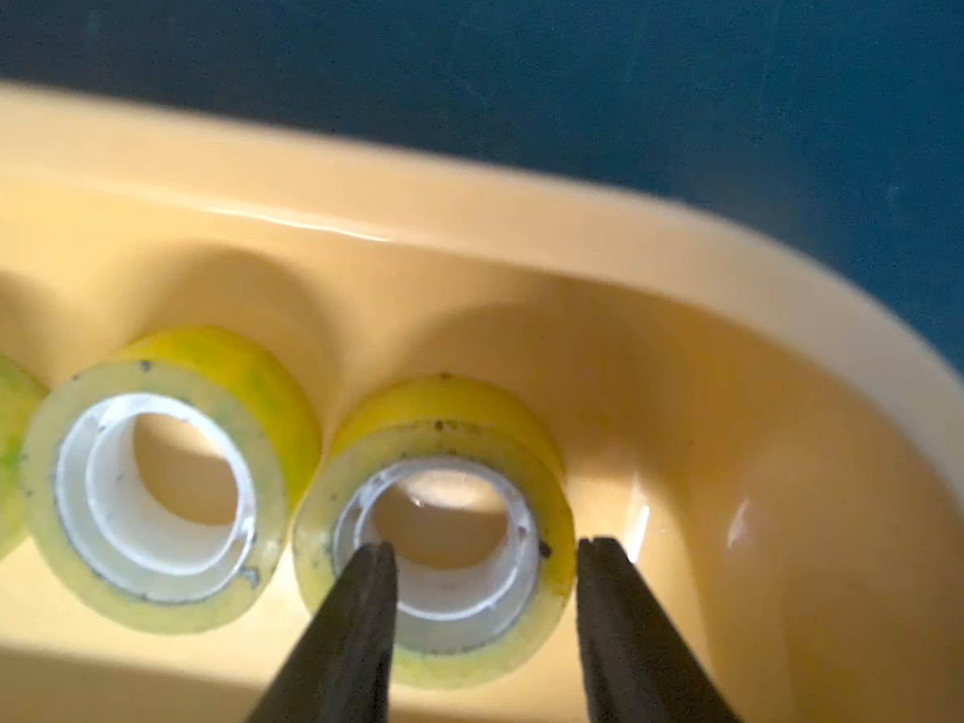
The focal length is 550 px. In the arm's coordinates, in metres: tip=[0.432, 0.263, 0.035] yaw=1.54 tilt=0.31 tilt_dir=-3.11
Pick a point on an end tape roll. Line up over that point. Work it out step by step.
End tape roll: at (437, 526)
Going straight down, the gripper lands at: (474, 595)
Error right in the image ≈ -0.007 m
Error up in the image ≈ 0.004 m
Image right, in the arm's axes = (cos(yaw), sin(yaw)) = (cos(1.54), sin(1.54)) = (0.031, 1.000)
Image up, in the arm's axes = (-sin(yaw), cos(yaw)) = (-1.000, 0.031)
Move = error right · image right + error up · image up = -0.007 · (0.031, 1.000) + 0.004 · (-1.000, 0.031) = (-0.004, -0.007) m
Target = tip + move = (0.432, 0.263) + (-0.004, -0.007) = (0.428, 0.256) m
Length of the move = √((-0.004)² + (-0.007)²) = 0.008 m
Already lined up (within 0.02 m)? 0.008 < 0.02, so yes
